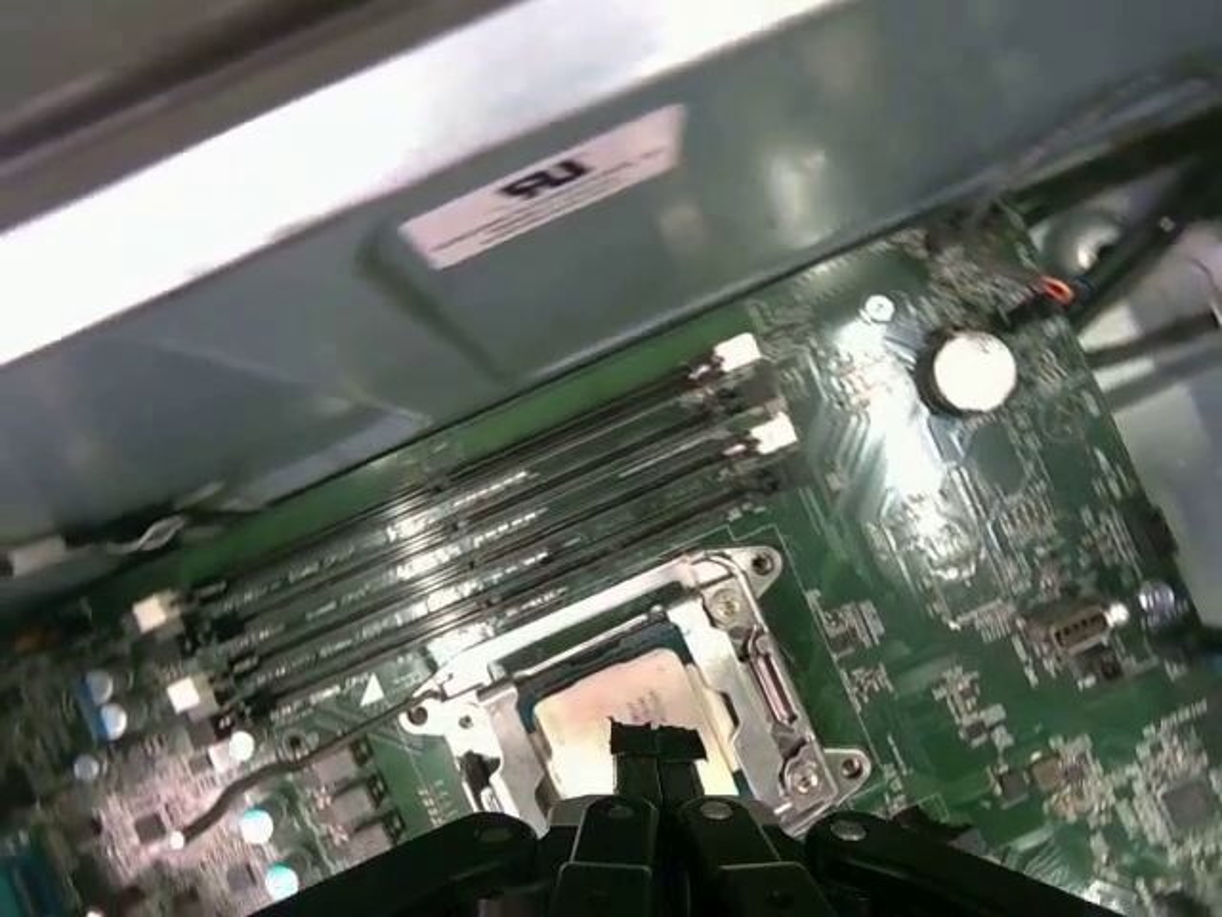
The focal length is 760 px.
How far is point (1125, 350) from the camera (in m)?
0.21
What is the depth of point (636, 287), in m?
0.14
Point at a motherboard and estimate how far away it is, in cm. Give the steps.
Position in the image: (837, 530)
Edge pixels: (126, 573), (1176, 571)
Size in pixels = √((1176 - 126)² + (573 - 571)²) = 1050 px
True size ≈ 26.8 cm
Depth = focal length · true size / size in pixels = 760 · 26.8 / 1050 = 19.4 cm
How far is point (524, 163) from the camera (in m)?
0.07
